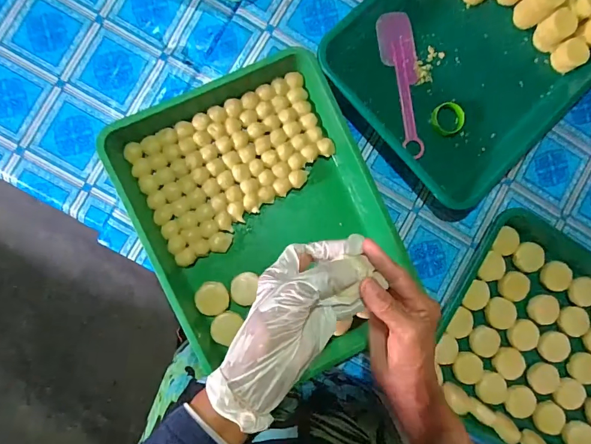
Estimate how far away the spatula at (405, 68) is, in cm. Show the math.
Edge pixels: (392, 12), (414, 158)
Real size: about 19.7 cm
Apparent size = sqrt((414 - 392)^2 + (158 - 12)^2) = 148 px
Focal length: about 390 px
Distance = focal length * real size / apparent size = 390 * 19.7 / 148 = 51.9 cm
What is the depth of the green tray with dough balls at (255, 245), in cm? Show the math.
Edge pixels: (193, 89), (324, 370)
Real size: about 38.0 cm
Apparent size = sqrt((324 - 193)^2 + (370 - 89)^2) = 310 px
Distance = focal length * real size / apparent size = 390 * 38.0 / 310 = 47.8 cm
